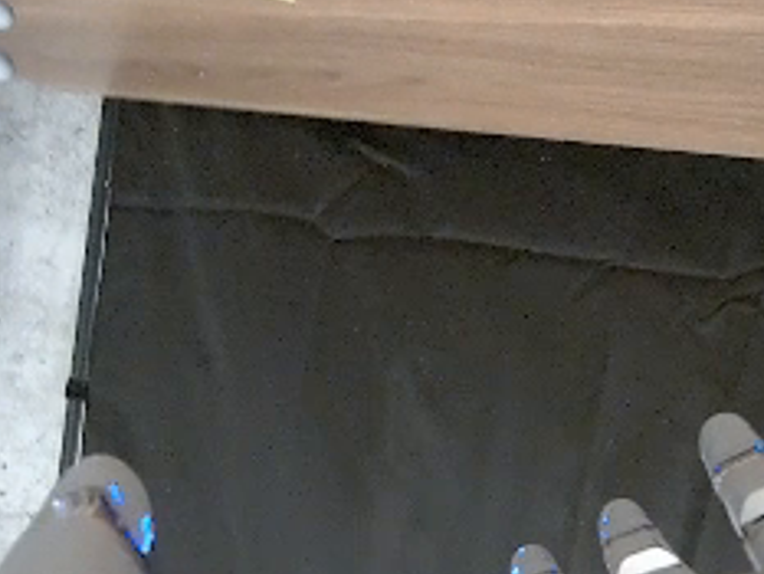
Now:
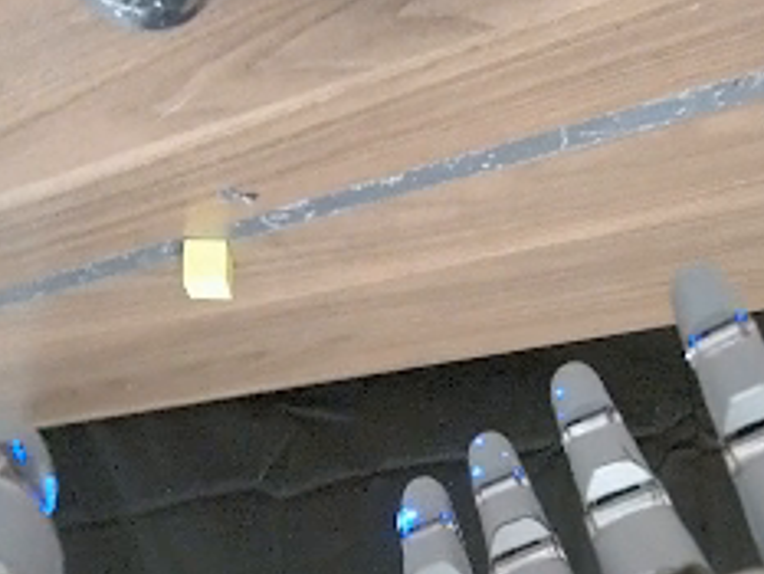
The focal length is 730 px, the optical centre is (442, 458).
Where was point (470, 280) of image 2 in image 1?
[558, 47]
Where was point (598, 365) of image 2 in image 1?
[686, 185]
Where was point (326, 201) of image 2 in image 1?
out of view
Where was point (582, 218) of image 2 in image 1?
[691, 1]
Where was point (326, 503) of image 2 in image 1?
[377, 256]
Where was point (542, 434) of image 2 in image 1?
[604, 244]
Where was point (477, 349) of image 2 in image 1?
[559, 130]
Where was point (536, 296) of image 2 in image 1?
[629, 86]
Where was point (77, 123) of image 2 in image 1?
out of view
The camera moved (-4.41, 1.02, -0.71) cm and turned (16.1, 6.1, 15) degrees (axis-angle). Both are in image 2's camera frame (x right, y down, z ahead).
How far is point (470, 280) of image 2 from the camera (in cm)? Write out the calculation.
Match in image 1: (558, 47)
Lens distortion: small, but non-square pixels can throw off triangulation
Depth ≈ 50.7 cm
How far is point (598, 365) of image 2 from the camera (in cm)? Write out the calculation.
Match in image 1: (686, 185)
Lens distortion: small, but non-square pixels can throw off triangulation
Depth ≈ 63.7 cm
